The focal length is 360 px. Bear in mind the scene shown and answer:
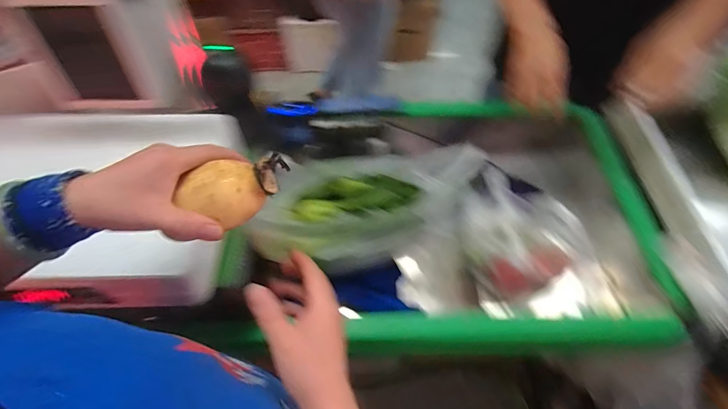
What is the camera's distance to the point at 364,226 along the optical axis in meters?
0.560

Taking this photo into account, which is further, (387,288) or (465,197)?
(465,197)

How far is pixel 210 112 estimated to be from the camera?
0.552 m

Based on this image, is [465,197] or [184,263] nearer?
[184,263]

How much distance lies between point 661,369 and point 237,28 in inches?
84.35

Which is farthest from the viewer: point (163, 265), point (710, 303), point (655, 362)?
point (655, 362)

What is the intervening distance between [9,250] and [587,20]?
1.033 metres

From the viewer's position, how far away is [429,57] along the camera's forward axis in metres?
2.196

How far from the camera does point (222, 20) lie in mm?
1832

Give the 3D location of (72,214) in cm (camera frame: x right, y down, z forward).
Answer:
(-22.2, 0.8, 27.5)

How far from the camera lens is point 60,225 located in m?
0.275

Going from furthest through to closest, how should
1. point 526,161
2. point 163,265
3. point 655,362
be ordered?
point 526,161
point 655,362
point 163,265

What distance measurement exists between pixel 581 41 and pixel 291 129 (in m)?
0.701

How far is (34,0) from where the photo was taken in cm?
44.1

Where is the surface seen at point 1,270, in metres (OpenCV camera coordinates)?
(-0.311, 0.056, 0.309)

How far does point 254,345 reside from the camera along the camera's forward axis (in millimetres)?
574

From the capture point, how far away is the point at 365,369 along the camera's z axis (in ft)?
4.040

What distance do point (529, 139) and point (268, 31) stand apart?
4.997 feet

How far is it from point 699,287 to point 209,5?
2.049 metres

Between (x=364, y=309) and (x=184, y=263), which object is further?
(x=364, y=309)

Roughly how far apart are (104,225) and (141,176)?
0.167ft

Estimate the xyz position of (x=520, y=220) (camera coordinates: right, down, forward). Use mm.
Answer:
(308, 32, 711)

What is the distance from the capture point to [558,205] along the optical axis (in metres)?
0.621
